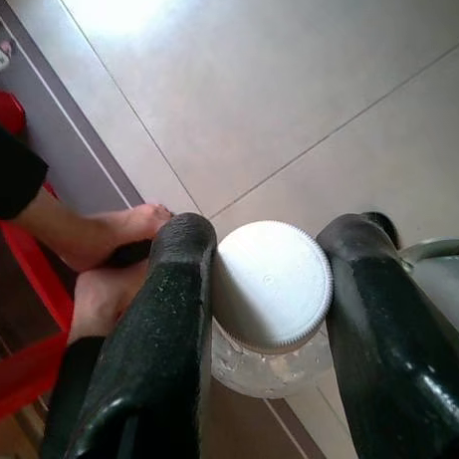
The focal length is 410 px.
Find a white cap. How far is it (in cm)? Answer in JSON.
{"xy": [272, 272], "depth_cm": 8.6}
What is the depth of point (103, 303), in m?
0.65
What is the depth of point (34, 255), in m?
0.69
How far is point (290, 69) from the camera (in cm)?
62.0
